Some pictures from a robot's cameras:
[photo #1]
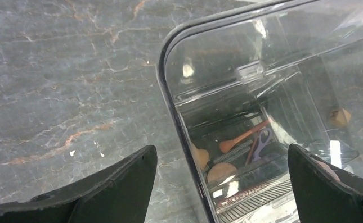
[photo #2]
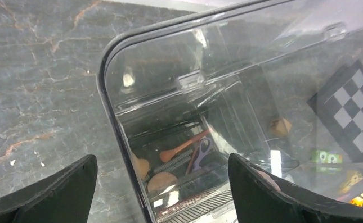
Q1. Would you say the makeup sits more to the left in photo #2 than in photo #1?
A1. Yes

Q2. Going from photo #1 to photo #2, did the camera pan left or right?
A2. Right

